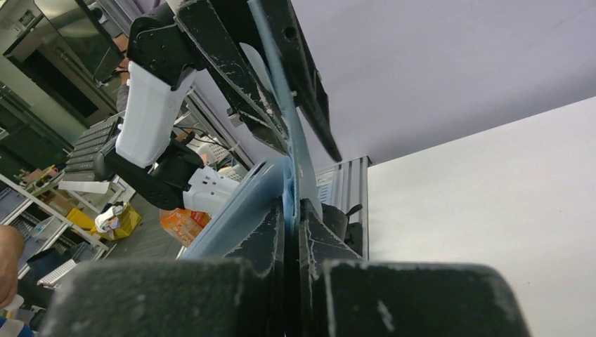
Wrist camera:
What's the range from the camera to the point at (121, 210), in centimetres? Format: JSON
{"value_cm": 317.2}

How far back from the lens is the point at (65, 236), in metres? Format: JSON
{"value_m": 3.172}

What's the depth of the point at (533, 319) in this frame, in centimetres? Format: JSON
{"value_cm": 36.3}

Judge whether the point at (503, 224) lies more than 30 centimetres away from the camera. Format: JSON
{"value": true}

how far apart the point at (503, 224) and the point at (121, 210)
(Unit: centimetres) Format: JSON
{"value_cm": 347.7}

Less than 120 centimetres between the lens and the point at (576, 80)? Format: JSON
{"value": true}

